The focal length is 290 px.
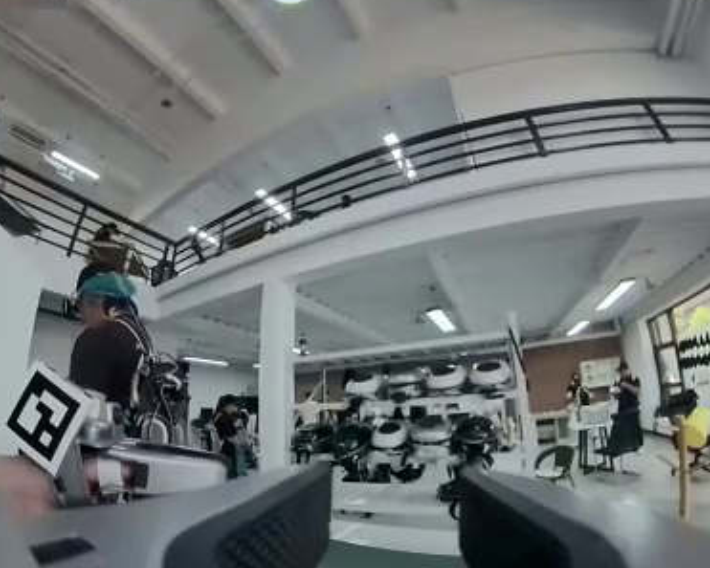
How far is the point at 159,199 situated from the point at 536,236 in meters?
6.418

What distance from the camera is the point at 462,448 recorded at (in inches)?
64.89

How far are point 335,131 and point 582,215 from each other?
5.051m

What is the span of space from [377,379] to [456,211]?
4.927 feet

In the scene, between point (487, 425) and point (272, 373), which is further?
point (272, 373)

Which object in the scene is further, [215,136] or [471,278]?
[215,136]

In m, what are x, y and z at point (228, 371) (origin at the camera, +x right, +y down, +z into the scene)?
(-3.210, 2.118, 6.815)

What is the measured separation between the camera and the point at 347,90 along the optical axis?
369.5 centimetres

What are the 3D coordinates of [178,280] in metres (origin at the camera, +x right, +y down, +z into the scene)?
(-2.351, -0.099, 3.648)

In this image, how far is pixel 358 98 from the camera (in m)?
3.710

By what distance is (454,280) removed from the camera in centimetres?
340.5

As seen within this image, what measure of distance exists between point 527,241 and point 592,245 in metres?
0.850

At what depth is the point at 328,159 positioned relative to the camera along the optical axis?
20.626ft

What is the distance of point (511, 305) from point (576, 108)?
3.015 metres

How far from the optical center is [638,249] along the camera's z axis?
2483 millimetres

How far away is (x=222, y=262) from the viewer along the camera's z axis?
323.1 centimetres

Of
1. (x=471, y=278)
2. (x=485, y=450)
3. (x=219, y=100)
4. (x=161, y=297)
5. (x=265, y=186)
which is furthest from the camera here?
(x=265, y=186)

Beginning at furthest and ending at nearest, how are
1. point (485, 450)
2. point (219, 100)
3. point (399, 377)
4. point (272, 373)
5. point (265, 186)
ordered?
point (265, 186)
point (219, 100)
point (272, 373)
point (399, 377)
point (485, 450)

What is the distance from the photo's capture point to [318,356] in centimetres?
245.1

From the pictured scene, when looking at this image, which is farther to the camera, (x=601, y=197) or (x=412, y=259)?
(x=412, y=259)

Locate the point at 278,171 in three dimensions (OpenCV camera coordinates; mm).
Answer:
(-1771, -2594, 6520)

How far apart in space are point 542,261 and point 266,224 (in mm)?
3378

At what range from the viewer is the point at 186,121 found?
482.8 centimetres
